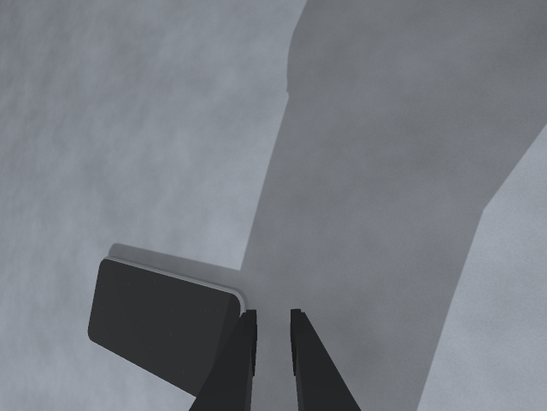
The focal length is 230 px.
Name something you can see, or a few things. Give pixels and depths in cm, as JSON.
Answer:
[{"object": "phone", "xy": [163, 319], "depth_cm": 17.0}]

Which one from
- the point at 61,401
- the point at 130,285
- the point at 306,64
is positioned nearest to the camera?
the point at 306,64

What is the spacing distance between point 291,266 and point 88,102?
0.994 ft

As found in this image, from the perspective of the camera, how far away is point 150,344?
6.78 inches

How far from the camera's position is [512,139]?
0.110 m

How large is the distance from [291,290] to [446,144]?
0.393 feet

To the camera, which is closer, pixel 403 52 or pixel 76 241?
pixel 403 52

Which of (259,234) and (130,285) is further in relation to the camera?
(130,285)

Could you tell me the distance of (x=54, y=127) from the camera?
0.291 m

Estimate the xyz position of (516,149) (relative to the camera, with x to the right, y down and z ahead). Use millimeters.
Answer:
(116, -27, 109)

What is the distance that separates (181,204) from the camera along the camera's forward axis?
189mm

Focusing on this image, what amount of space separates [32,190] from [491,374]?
45.9cm

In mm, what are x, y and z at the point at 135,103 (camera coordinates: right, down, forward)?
(-140, -104, 231)

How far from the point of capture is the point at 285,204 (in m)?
0.152

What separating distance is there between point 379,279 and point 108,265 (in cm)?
22.0

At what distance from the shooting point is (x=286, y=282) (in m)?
0.145

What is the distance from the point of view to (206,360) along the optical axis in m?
0.151

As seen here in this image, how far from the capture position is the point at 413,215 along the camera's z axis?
0.401 ft
